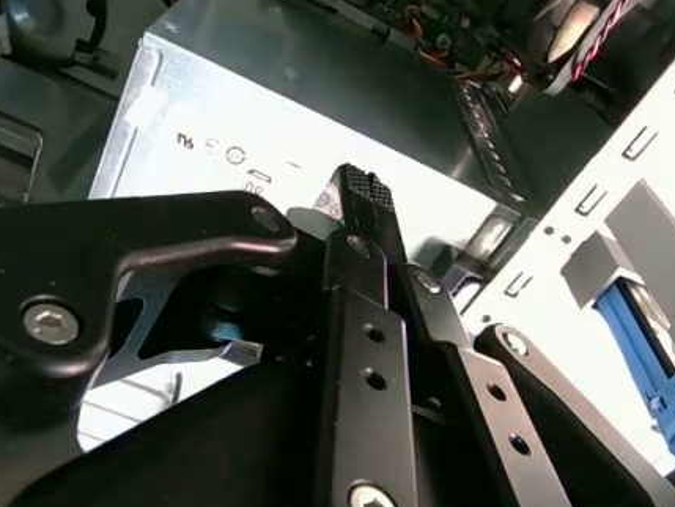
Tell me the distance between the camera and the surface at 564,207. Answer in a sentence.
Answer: The photo places the surface at 564,207 at a depth of 200 mm.
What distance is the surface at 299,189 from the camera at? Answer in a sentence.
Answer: The surface at 299,189 appears at a camera distance of 214 mm.
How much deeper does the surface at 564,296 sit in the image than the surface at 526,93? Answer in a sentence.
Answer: Relative to the surface at 526,93, the surface at 564,296 is further back by 147 mm.
